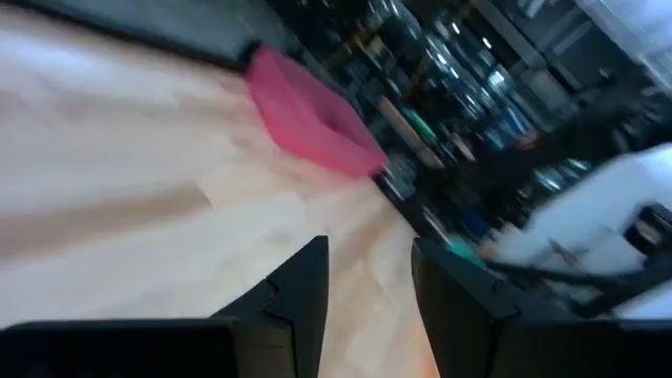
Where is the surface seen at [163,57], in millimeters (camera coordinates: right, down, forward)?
(-218, -167, 417)

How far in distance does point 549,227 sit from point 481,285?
14.537 ft

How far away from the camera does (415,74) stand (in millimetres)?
4012

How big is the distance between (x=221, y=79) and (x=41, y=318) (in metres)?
0.406

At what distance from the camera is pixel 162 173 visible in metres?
0.291

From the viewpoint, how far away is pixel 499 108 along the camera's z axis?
3912 millimetres

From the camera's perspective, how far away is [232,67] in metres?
0.543

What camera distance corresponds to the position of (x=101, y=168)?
0.248 meters

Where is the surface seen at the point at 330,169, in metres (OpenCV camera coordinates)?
(-0.016, -0.039, 0.589)

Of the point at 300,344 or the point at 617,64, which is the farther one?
the point at 617,64

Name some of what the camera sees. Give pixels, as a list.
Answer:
- red tray [316, 118]

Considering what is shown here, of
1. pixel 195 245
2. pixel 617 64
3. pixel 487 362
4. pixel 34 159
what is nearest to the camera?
pixel 487 362

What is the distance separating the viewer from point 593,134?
526 millimetres

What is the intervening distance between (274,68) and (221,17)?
3.405m

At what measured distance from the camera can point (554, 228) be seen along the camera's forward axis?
3.799m

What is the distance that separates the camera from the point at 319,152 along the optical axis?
537mm

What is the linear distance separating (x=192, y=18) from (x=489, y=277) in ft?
10.784

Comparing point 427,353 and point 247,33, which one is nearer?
point 427,353
